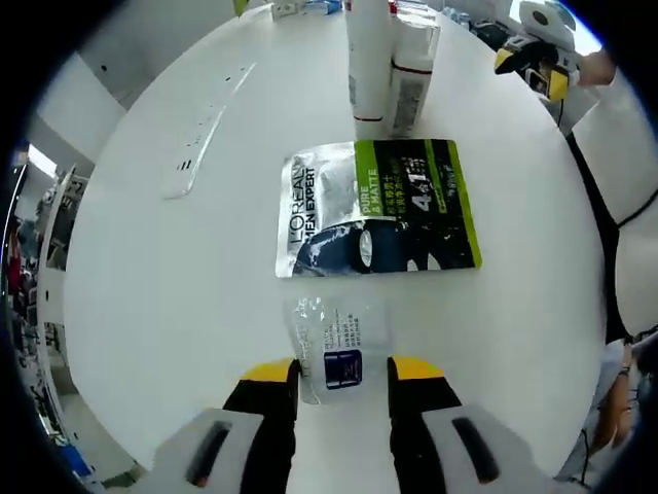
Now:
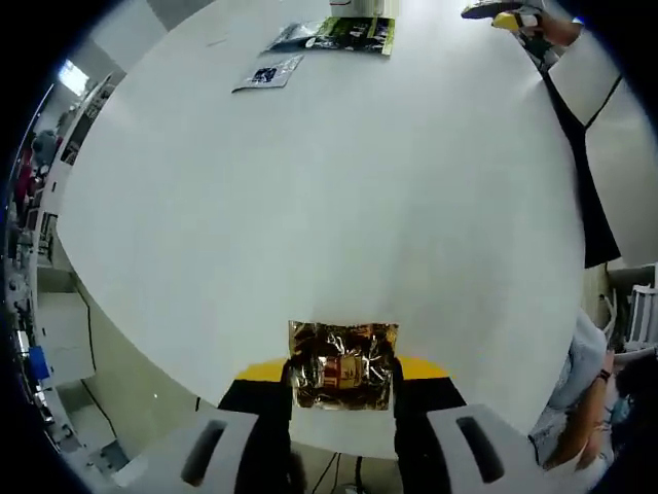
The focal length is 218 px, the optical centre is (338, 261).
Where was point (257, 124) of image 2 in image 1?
[359, 424]
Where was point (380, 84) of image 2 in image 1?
[481, 330]
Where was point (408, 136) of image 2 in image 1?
[502, 389]
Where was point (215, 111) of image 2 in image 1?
hidden
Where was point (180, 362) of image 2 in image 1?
out of view
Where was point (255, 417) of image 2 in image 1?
on the gripper
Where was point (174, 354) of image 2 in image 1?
out of view
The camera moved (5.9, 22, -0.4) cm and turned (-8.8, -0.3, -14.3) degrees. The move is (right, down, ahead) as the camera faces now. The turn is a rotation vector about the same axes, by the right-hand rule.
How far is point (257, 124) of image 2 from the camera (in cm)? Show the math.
Same point in image 1: (359, 424)
Lens distortion: too large to triangulate
Depth ≈ 15.1 cm
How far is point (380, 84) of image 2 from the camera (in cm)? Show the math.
Same point in image 1: (481, 330)
Lens distortion: too large to triangulate
Depth ≈ 14.9 cm
